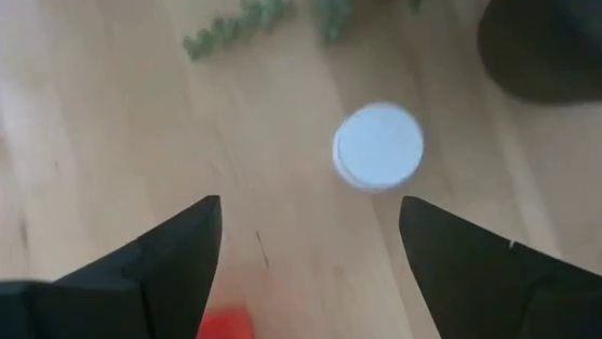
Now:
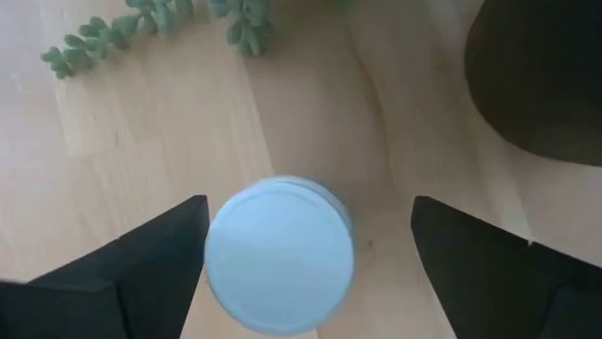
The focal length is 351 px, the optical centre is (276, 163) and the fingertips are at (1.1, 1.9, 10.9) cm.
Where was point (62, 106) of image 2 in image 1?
[190, 80]
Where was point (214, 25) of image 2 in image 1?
[299, 21]
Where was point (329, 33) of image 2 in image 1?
[383, 24]
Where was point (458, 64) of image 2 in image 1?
[473, 37]
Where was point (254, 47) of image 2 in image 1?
[331, 35]
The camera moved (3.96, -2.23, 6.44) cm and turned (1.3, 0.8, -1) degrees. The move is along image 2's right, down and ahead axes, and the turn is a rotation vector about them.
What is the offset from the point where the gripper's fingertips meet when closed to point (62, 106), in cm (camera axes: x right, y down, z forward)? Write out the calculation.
In image 1: (190, 80)
Lens distortion: small
Without the rotation = (190, 80) rotated by (-1.3, -0.8, 1) degrees = (187, 87)
Disparity in x = 187 - 62 = 125 px
Pixels from centre = 187 - 276 = -89 px
Depth = (focal length · move right - pixels from centre · move ahead) / disparity = (351 · 3.96 - (-89) · 6.44) / 125 = (1389.96 - (-573.16)) / 125 = 1963.12 / 125 = 15.7 cm
Right of the camera = (x - centre x) · depth / focal length = (62 - 276) · 15.7 / 351 = -9.6 cm
Down from the camera = (y - centre y) · depth / focal length = (106 - 163) · 15.7 / 351 = -2.5 cm
Offset = (right, down, depth) - fingertips = (-9.6, -2.5, 15.7) - (1.1, 1.9, 10.9) = (-10.7, -4.4, 4.8) cm
If I closed now, would that point be between the fingertips? no
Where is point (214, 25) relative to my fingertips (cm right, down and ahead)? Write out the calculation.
In image 1: (299, 21)
Lens distortion: small
Without the rotation = (299, 21) rotated by (-1.3, -0.8, 1) degrees = (296, 31)
Disparity in x = 296 - 214 = 82 px
Pixels from centre = 296 - 276 = 20 px
Depth = (focal length · move right - pixels from centre · move ahead) / disparity = (351 · 3.96 - 20 · 6.44) / 82 = (1389.96 - 128.8) / 82 = 1261.16 / 82 = 15.4 cm
Right of the camera = (x - centre x) · depth / focal length = (214 - 276) · 15.4 / 351 = -2.7 cm
Down from the camera = (y - centre y) · depth / focal length = (25 - 163) · 15.4 / 351 = -6.1 cm
Offset = (right, down, depth) - fingertips = (-2.7, -6.1, 15.4) - (1.1, 1.9, 10.9) = (-3.8, -8.0, 4.5) cm
If I closed now, would that point be between the fingertips? no
